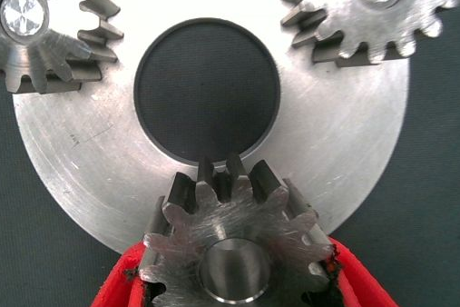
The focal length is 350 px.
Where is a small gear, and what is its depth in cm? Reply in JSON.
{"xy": [220, 228], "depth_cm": 7.2}
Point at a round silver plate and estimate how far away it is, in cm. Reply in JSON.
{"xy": [332, 137], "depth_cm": 12.4}
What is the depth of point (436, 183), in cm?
13.4
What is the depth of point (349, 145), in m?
0.124
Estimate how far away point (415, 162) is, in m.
0.132
